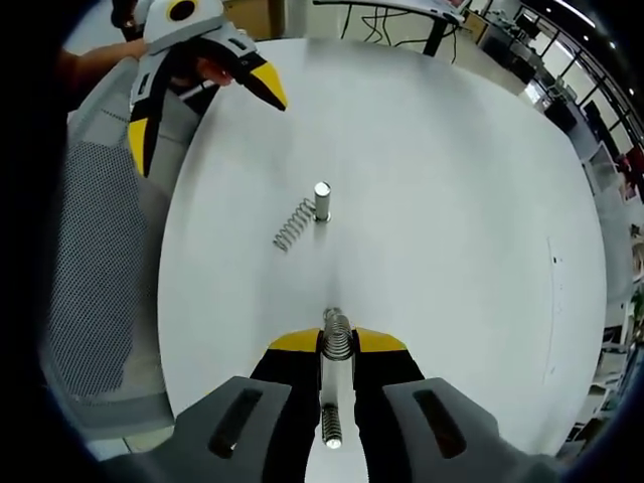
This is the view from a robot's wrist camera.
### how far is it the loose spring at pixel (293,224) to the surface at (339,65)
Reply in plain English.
Estimated: 30.2 centimeters.

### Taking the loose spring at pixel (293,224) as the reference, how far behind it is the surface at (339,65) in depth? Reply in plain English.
About 8.2 centimeters.

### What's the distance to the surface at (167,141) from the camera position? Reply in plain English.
Looks like 20.1 centimeters.

